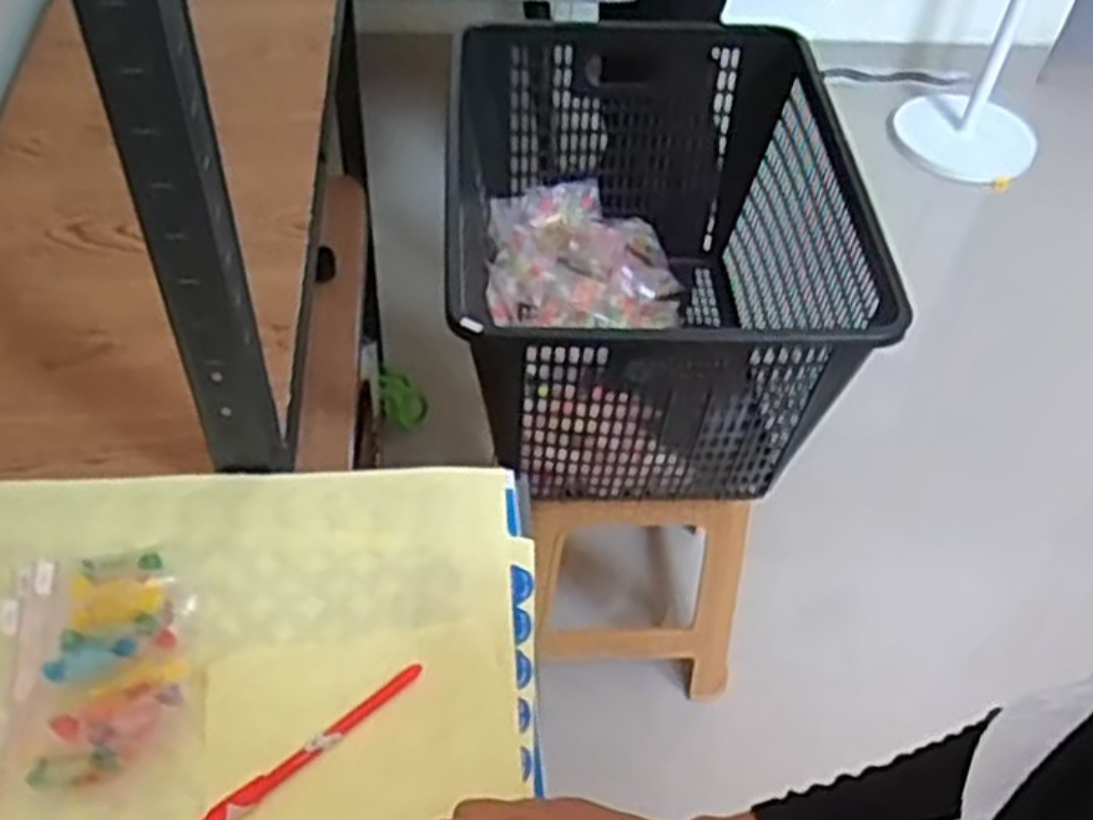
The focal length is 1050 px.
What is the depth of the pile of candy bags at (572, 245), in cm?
125.3
